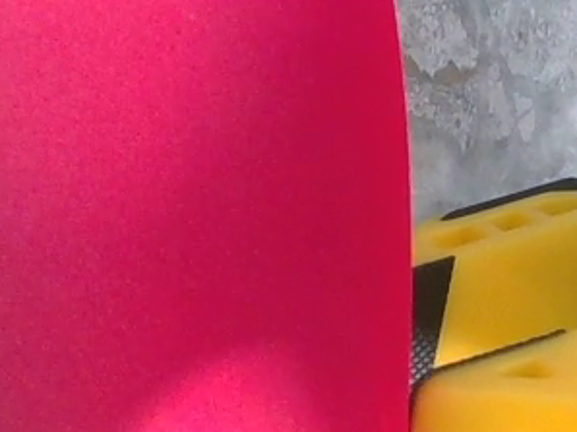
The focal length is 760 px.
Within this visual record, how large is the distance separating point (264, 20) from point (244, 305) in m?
0.04

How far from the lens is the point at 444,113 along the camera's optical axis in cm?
16.7

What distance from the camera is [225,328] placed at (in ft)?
0.34

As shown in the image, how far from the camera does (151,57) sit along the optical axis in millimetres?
94

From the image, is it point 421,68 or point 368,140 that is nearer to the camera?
point 368,140

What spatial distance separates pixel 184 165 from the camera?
9.8 cm

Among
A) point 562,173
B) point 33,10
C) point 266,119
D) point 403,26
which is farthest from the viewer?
point 562,173

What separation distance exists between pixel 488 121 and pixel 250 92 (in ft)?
0.32

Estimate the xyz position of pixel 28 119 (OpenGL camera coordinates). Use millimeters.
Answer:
(-27, 10, -85)

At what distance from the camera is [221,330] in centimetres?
10.4

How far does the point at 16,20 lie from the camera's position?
0.08m

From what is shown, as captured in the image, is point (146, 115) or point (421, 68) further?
point (421, 68)

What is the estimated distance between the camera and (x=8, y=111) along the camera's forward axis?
3.30 inches

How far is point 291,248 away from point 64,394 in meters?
0.04

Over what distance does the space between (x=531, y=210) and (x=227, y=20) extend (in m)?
0.08

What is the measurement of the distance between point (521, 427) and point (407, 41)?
3.54 inches

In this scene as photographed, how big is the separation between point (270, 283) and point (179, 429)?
23 millimetres

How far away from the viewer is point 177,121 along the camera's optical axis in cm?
9.7

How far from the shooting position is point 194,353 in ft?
0.33

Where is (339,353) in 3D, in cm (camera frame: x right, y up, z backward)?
(0.8, -2.1, -11.6)

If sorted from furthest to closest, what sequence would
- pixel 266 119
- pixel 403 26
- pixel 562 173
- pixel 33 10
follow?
pixel 562 173
pixel 403 26
pixel 266 119
pixel 33 10

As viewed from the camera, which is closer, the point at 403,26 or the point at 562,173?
the point at 403,26

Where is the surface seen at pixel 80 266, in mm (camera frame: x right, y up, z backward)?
(-24, -6, -91)
